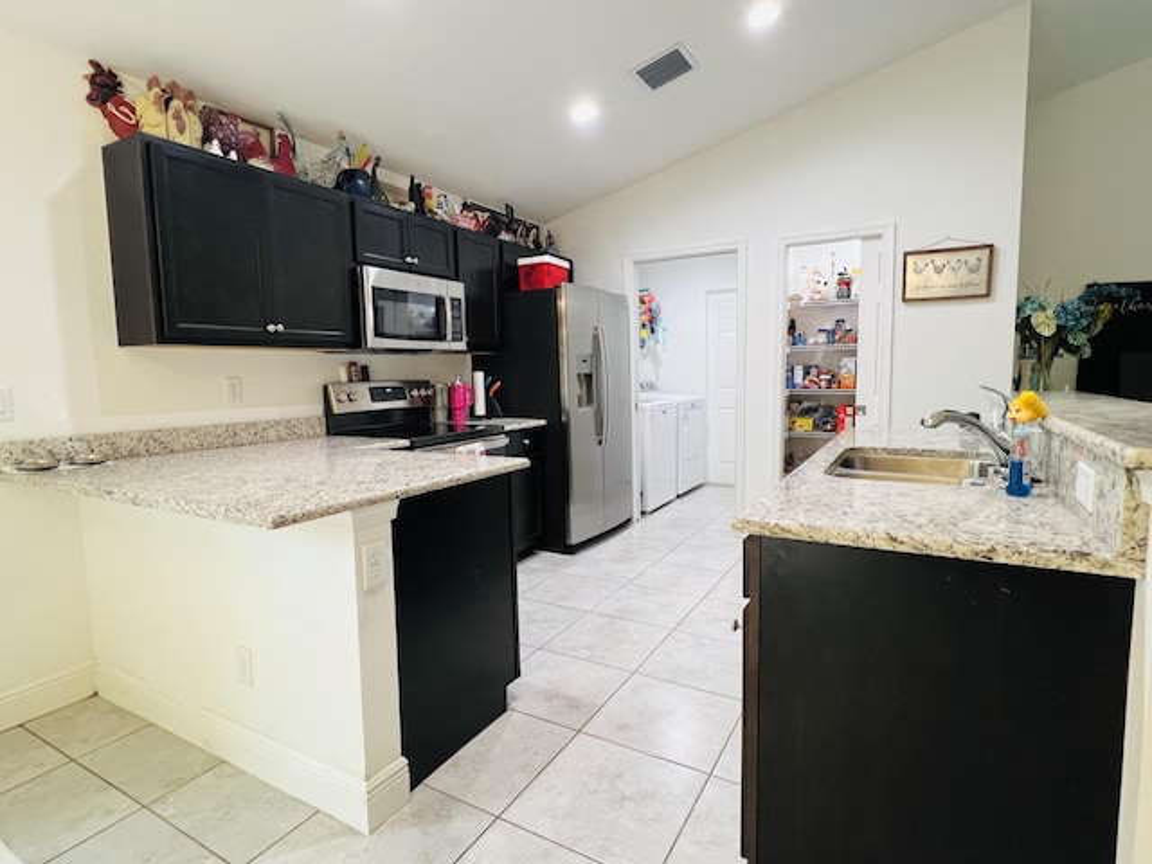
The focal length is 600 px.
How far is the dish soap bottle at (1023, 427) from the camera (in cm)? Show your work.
Edges: (1030, 390), (1015, 497)
Actual size ≈ 25.9 cm
Size in pixels = √((1030 - 1015)² + (497 - 390)²) = 108 px
Distance = focal length × actual size / size in pixels = 600 × 25.9 / 108 = 143.9 cm
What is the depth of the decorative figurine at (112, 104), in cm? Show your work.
Edges: (88, 61), (136, 133)
Actual size ≈ 32.2 cm
Size in pixels = √((136 - 88)² + (133 - 61)²) = 87 px
Distance = focal length × actual size / size in pixels = 600 × 32.2 / 87 = 222.1 cm
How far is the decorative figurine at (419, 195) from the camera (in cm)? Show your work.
Edges: (411, 174), (416, 214)
Actual size ≈ 23.0 cm
Size in pixels = √((416 - 411)² + (214 - 174)²) = 40 px
Distance = focal length × actual size / size in pixels = 600 × 23.0 / 40 = 345.0 cm
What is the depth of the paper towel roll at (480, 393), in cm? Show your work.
Edges: (478, 370), (479, 417)
Actual size ≈ 30.9 cm
Size in pixels = √((479 - 478)² + (417 - 370)²) = 47 px
Distance = focal length × actual size / size in pixels = 600 × 30.9 / 47 = 394.5 cm
